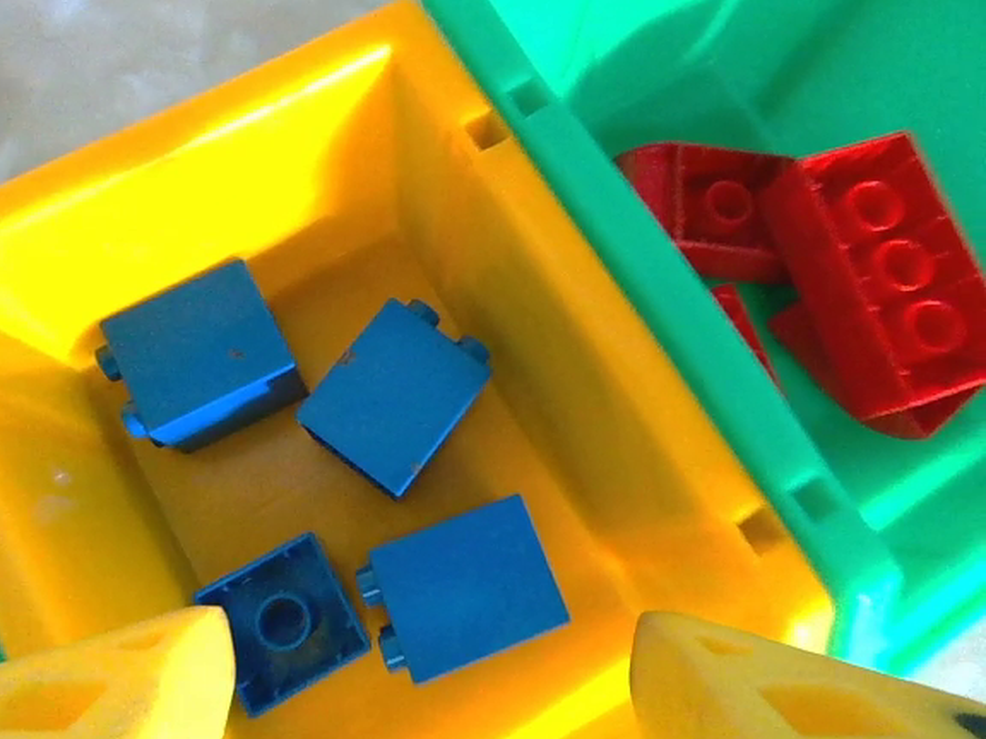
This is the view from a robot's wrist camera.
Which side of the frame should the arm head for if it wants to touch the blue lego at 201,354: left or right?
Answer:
Left
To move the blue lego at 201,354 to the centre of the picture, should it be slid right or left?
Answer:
Right
